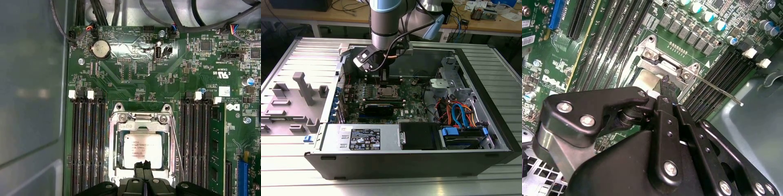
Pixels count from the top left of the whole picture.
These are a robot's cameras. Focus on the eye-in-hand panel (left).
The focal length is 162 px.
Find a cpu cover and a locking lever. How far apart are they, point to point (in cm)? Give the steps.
Cpu cover: pixel (114, 139), depth ≈ 18.6 cm
Locking lever: pixel (176, 143), depth ≈ 18.2 cm
Difference in the image plane ≈ 7.1 cm
Depth difference = 18.6 - 18.2 = 0.4 cm
Straight-line distance = √(difference in the image plane² + depth difference²) = √(7.1² + 0.4²) = 7.1 cm
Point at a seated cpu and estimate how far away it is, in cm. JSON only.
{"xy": [143, 147], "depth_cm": 17.8}
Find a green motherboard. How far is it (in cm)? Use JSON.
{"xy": [134, 77], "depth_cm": 18.9}
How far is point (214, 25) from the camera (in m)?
0.181
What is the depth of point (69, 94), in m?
0.172
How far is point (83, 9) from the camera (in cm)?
20.8
